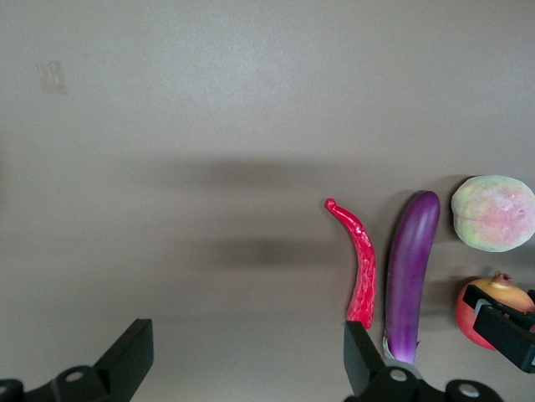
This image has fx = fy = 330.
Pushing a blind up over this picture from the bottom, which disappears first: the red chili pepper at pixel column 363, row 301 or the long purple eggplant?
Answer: the red chili pepper
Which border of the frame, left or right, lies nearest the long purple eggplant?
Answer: right
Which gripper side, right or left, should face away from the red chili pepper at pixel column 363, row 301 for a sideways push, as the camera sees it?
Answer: left
